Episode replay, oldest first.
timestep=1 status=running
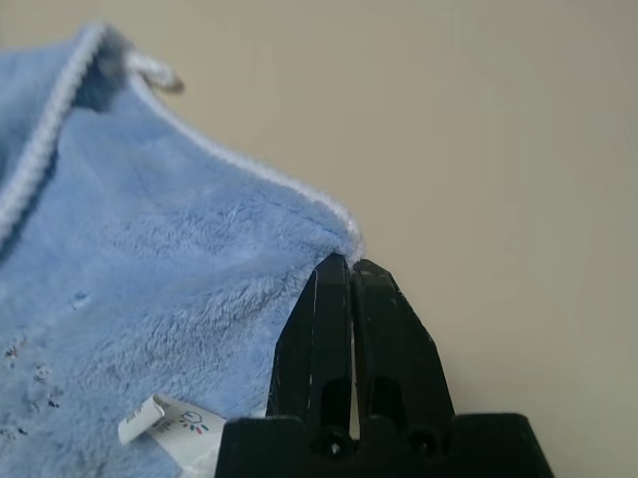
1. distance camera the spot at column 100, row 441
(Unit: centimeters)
Around 12.9 cm.
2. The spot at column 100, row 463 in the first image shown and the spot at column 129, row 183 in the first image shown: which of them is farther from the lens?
The spot at column 129, row 183 in the first image shown.
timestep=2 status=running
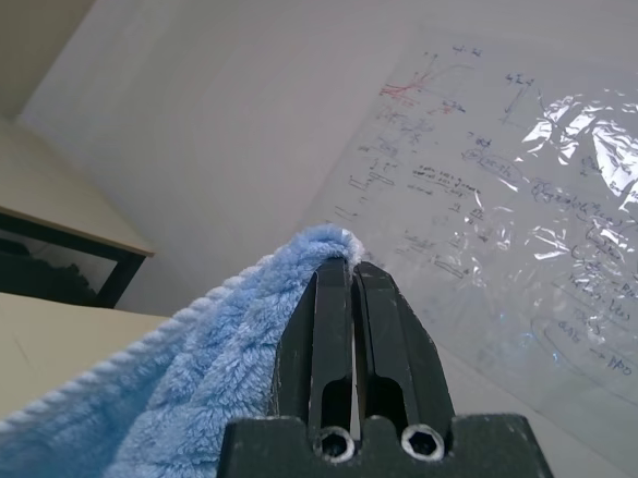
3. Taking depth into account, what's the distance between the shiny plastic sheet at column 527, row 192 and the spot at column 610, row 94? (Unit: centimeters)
Around 33.1 cm.
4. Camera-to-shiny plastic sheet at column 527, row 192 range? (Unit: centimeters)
Around 113.0 cm.
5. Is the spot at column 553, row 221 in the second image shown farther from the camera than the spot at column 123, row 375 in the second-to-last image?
Yes.
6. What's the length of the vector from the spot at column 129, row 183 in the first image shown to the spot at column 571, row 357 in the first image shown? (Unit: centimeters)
Around 20.1 cm.
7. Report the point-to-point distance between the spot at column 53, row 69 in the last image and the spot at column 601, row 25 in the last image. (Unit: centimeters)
Around 197.2 cm.
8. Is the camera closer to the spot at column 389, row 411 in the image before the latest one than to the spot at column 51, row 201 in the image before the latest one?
Yes.
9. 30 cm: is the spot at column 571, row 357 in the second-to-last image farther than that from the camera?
No.
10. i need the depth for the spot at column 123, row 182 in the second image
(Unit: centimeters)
Around 169.9 cm.
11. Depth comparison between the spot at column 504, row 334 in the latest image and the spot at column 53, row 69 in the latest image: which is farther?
The spot at column 53, row 69 in the latest image.
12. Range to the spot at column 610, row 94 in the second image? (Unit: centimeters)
Around 112.7 cm.
